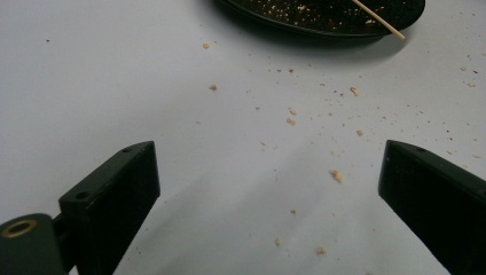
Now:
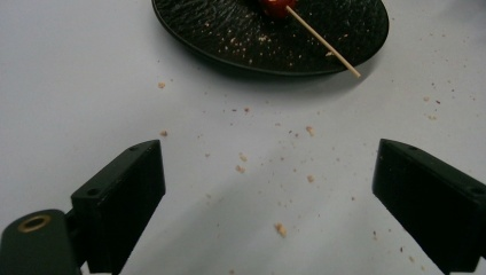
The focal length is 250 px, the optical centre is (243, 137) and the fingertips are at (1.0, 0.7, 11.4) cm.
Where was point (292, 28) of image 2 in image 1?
[329, 1]
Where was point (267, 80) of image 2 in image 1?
[307, 46]
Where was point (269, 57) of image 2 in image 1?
[311, 22]
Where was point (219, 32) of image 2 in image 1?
[259, 0]
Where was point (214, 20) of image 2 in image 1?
out of view
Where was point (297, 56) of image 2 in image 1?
[338, 23]
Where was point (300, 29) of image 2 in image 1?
[337, 2]
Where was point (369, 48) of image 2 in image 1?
[408, 17]
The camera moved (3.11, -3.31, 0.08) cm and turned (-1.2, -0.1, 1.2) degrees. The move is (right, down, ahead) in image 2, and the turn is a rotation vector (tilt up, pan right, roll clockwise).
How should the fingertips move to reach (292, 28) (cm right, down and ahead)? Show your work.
Same point in image 1: (329, 1)
Lens distortion: small
Without the rotation = (329, 1) rotated by (1.2, 0.1, -1.2) degrees = (328, -8)
Shift in x = 328 - 292 = 36 px
Pixels from centre = 328 - 243 = 85 px
Depth = (focal length · move right - pixels from centre · move ahead) / shift = (250 · 3.11 - 85 · 0.08) / 36 = (777.5 - 6.8) / 36 = 770.7 / 36 = 21.4 cm
Right of the camera = (x - centre x) · depth / focal length = (292 - 243) · 21.4 / 250 = 4.2 cm
Down from the camera = (y - centre y) · depth / focal length = (28 - 137) · 21.4 / 250 = -9.3 cm
Offset = (right, down, depth) - fingertips = (4.2, -9.3, 21.4) - (1.0, 0.7, 11.4) = (3.2, -10.0, 10.0) cm
Is that point where the fingertips would close? no
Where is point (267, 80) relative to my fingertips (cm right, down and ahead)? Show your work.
Same point in image 1: (307, 46)
Lens distortion: small
Without the rotation = (307, 46) rotated by (1.2, 0.1, -1.2) degrees = (306, 39)
Shift in y = 39 - 80 = -41 px
Pixels from centre = 39 - 137 = -98 px
Depth = (focal length · move down - pixels from centre · move ahead) / shift = (250 · (-3.31) - (-98) · 0.08) / (-41) = (-827.5 - (-7.84)) / (-41) = -819.66 / (-41) = 20.0 cm
Right of the camera = (x - centre x) · depth / focal length = (267 - 243) · 20.0 / 250 = 1.9 cm
Down from the camera = (y - centre y) · depth / focal length = (80 - 137) · 20.0 / 250 = -4.6 cm
Offset = (right, down, depth) - fingertips = (1.9, -4.6, 20.0) - (1.0, 0.7, 11.4) = (0.9, -5.3, 8.6) cm
Is that point where the fingertips would close? no
